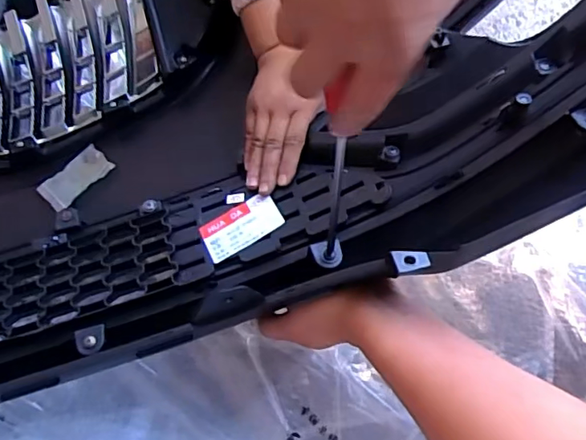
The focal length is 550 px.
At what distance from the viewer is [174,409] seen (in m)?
0.557

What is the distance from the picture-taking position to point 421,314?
42.8 cm

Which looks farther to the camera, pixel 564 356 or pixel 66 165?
pixel 66 165

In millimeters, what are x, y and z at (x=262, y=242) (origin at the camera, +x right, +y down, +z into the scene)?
(-28, 20, 501)

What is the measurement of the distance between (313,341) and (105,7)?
19.86 inches

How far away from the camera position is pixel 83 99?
65.7cm

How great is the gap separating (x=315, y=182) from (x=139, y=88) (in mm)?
268

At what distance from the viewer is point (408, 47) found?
0.239 m

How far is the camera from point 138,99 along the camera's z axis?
2.107 ft

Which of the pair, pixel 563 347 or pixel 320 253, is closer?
pixel 320 253

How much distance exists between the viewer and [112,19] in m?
0.688

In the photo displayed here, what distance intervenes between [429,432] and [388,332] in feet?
0.247

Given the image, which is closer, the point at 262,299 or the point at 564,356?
the point at 262,299

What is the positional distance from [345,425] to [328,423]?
0.055ft

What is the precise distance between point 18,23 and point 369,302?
0.577 m

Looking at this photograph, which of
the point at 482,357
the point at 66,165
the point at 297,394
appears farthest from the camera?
the point at 66,165

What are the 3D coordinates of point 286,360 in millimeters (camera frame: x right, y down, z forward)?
(-7, 144, 563)

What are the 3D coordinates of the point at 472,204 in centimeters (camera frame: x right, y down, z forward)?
(14.8, -1.3, 45.0)

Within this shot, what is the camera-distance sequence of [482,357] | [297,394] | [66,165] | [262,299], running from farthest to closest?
[66,165]
[297,394]
[262,299]
[482,357]

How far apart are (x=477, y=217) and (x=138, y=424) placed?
38.7 cm

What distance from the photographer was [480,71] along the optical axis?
0.455m

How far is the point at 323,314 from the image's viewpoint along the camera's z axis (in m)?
0.444

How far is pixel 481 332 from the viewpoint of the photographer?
1.866 ft
